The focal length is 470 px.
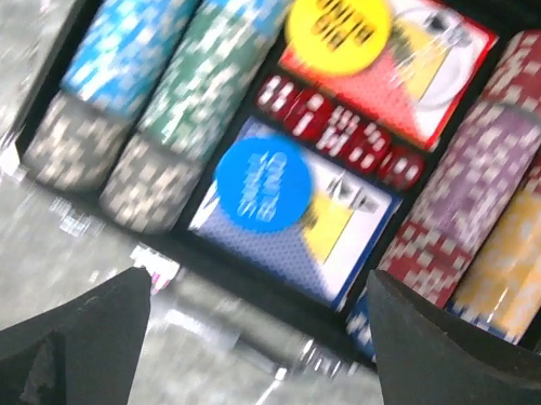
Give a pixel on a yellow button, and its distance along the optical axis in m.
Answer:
(338,8), 0.234 m

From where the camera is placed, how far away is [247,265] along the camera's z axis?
0.25 m

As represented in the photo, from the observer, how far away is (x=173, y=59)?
0.771 feet

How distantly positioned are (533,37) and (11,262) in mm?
310

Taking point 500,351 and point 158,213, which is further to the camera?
point 158,213

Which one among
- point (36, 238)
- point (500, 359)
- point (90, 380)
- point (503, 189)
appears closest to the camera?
point (500, 359)

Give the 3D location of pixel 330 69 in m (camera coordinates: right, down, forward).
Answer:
(0.030, -0.066, 0.236)

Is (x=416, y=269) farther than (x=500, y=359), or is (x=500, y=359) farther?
(x=416, y=269)

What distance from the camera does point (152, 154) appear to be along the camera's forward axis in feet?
0.75

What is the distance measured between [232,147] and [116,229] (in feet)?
0.23

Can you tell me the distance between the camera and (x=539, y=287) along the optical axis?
232 mm

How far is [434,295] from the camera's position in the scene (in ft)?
0.76

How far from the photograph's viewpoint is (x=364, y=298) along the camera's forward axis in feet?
0.80

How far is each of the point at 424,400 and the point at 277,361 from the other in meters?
0.20

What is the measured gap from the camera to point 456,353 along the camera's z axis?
7.9cm

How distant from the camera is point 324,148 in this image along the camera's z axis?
9.79 inches

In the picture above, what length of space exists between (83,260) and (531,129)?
0.25 m

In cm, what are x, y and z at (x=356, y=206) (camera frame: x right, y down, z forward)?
(4.5, 0.2, 24.7)

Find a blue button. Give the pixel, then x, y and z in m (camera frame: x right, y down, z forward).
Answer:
[265, 183], at (-0.002, -0.010, 0.240)
